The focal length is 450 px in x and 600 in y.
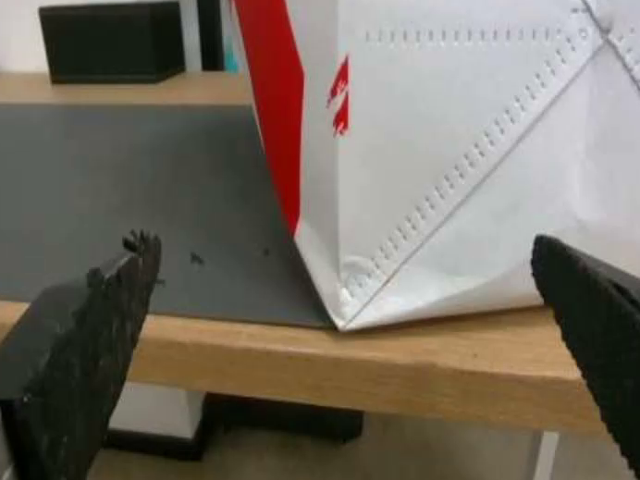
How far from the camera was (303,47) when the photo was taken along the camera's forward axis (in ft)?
0.627

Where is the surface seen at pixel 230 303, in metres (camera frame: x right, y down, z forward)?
(-0.045, 0.024, 0.226)

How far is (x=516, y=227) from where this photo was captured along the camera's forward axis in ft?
0.656

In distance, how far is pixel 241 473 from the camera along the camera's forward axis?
44.27 inches

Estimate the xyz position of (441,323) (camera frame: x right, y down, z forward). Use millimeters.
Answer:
(55, 28, 205)

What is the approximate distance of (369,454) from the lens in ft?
3.856

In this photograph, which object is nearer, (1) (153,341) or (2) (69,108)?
(1) (153,341)

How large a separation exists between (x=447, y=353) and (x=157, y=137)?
1.294ft

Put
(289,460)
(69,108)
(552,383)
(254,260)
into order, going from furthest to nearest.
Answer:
(289,460) > (69,108) > (254,260) > (552,383)

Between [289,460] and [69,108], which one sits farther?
[289,460]

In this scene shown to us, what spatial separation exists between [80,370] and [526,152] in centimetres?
17.7

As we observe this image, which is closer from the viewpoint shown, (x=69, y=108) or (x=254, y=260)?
(x=254, y=260)

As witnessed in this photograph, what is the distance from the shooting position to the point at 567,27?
0.180 m

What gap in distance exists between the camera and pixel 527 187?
0.642 ft

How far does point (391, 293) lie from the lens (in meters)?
0.199

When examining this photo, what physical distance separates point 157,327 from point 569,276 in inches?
6.63

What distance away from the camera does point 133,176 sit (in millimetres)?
389

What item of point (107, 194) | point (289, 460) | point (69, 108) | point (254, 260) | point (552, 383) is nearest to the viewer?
point (552, 383)

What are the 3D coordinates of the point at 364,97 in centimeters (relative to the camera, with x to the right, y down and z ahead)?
(1.8, -4.3, 18.3)

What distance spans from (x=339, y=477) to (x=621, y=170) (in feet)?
3.421

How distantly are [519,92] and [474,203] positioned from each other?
0.038m

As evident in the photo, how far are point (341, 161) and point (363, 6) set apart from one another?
0.151 feet

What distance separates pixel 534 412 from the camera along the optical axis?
18.1 centimetres
